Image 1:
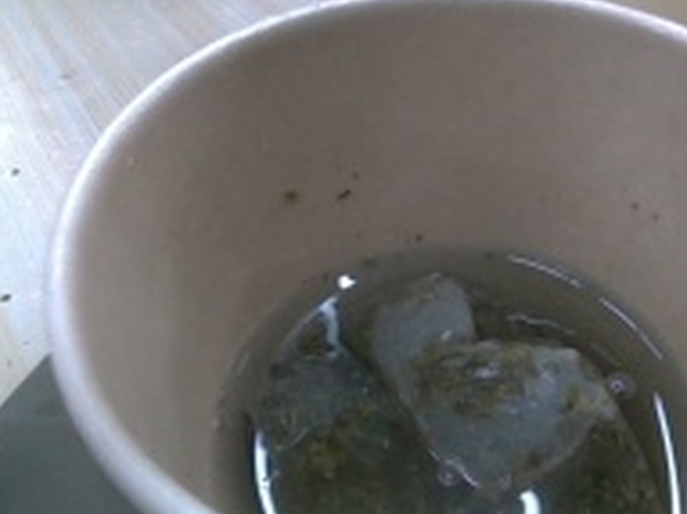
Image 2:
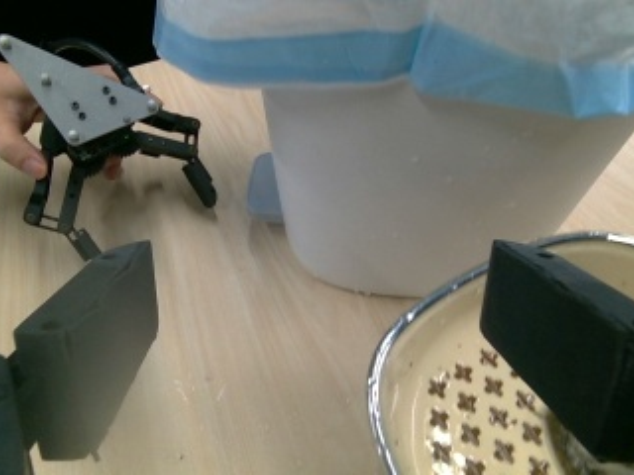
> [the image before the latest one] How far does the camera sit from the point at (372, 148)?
4.1 inches.
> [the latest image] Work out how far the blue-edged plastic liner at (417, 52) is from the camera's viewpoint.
5.8 inches.
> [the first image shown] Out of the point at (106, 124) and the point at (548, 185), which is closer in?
The point at (548, 185).
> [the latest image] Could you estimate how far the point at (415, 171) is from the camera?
8.1 inches.
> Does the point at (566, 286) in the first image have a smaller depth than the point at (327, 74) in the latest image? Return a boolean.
True
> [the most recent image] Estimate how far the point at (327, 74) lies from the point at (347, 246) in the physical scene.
5.1 inches.
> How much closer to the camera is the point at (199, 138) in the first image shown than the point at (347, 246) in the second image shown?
7.1 inches.
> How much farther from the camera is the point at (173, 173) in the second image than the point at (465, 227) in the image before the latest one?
10.9 inches.
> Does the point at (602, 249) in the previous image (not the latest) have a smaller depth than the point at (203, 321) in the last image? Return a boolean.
True
